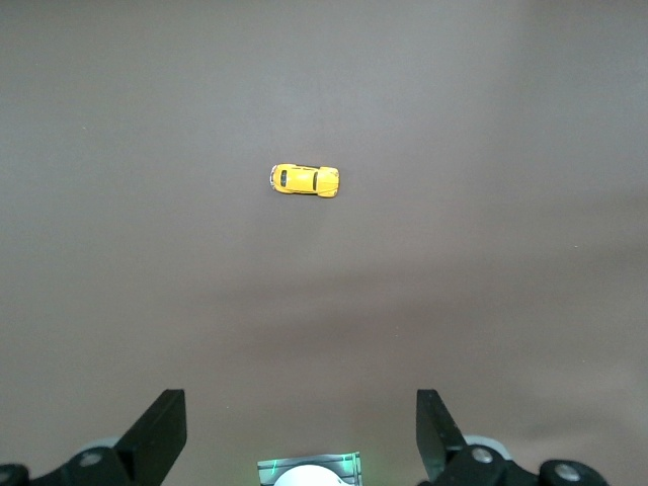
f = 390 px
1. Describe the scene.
A small yellow toy car sits on a plain, smooth grey-brown surface. Two black gripper fingers reach in from the bottom corners, and between them at the bottom edge is a partly visible object with a white rounded part and a dark greenish part.
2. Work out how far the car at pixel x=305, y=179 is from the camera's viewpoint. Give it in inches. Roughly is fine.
25
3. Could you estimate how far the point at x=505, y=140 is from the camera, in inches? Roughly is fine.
25
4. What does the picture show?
It shows a yellow toy car on a plain grey-brown surface, seen from above with black gripper fingers at the bottom corners.
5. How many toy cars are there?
There is one toy car.
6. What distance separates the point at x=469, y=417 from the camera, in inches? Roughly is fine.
29
